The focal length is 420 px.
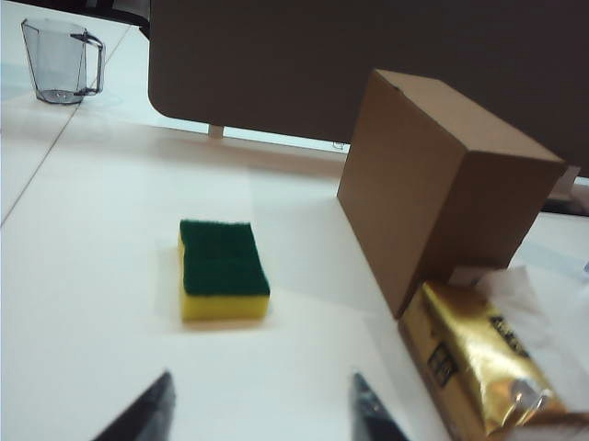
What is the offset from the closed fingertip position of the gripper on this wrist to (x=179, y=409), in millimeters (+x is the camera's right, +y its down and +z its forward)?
(-71, 85, 179)

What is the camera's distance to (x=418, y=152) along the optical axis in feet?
1.227

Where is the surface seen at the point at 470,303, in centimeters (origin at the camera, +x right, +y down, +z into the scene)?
(13.5, 6.6, 33.8)

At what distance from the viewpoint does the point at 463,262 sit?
367 millimetres

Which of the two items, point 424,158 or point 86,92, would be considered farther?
point 86,92

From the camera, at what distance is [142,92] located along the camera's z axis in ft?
2.482

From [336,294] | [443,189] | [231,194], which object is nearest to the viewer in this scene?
[443,189]

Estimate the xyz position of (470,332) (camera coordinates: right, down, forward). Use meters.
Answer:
(0.126, 0.083, 0.313)

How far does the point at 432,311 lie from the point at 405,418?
0.275 feet

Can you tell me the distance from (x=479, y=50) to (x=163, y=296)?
1.914 feet

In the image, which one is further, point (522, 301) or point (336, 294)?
point (336, 294)

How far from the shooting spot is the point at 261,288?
34.8cm

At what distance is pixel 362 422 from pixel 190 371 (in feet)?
0.795

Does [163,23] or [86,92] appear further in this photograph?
[86,92]

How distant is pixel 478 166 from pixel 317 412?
21.5 cm

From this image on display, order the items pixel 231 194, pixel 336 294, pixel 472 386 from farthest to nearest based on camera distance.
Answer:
pixel 231 194, pixel 336 294, pixel 472 386

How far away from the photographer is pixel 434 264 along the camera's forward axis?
1.192 ft

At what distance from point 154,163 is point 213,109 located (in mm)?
137

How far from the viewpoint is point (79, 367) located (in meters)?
0.283

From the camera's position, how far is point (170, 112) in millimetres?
616

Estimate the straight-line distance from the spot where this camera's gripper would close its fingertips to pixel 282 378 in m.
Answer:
0.231

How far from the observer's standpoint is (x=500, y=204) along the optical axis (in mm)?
338

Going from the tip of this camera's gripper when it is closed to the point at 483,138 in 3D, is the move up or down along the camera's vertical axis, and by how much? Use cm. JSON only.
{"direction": "up", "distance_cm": 10.5}

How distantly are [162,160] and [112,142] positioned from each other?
0.074 meters

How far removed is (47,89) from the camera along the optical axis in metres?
0.611

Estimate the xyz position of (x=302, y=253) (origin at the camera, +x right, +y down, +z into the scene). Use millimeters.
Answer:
(0, 34, 452)

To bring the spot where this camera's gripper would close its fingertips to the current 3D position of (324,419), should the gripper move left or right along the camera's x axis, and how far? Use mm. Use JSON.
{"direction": "right", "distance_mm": 25}
